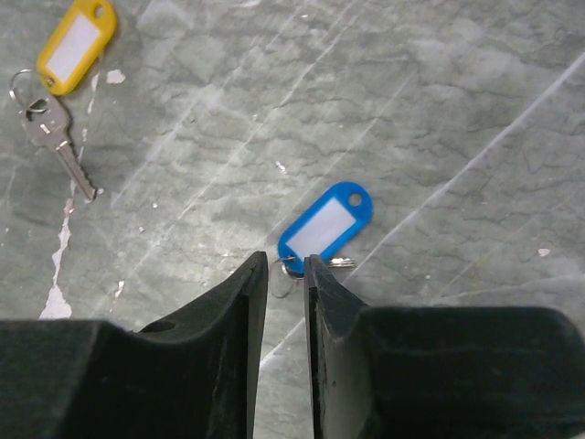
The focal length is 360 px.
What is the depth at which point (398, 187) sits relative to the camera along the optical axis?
0.15 metres

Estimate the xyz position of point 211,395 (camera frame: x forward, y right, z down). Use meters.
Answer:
(0.059, -0.015, 0.030)

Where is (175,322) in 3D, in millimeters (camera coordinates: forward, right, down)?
(79, -27, 23)

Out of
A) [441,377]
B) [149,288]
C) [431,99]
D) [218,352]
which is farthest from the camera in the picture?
[149,288]

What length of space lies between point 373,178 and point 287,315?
76mm

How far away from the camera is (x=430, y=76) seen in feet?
0.47

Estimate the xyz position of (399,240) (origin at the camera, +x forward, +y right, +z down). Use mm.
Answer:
(157, 44, 10)

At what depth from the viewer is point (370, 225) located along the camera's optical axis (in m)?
0.16

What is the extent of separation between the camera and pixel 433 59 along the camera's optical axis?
0.462 ft

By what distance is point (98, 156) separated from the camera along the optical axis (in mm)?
170

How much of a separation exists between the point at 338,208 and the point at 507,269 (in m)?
0.08

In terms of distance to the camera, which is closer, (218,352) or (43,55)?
(218,352)

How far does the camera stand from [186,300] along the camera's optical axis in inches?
7.03

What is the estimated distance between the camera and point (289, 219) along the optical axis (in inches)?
6.39

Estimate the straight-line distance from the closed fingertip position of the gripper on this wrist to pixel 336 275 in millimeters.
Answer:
27

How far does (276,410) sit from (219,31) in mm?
182

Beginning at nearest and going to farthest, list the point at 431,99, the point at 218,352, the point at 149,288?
the point at 218,352
the point at 431,99
the point at 149,288

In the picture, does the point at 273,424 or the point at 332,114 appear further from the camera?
the point at 273,424

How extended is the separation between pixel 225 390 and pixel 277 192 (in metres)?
0.10

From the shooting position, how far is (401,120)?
14.7 centimetres

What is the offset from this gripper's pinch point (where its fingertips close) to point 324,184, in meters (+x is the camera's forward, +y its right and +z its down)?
(0.007, 0.014, -0.031)

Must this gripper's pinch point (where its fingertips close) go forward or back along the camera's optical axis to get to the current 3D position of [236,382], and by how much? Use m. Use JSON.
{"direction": "back", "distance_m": 0.073}

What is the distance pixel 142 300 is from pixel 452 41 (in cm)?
18.4

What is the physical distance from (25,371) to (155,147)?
147 millimetres

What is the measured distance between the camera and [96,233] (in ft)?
0.58

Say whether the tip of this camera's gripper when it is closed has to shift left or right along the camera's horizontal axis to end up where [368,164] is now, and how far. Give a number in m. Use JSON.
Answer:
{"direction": "right", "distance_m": 0.033}
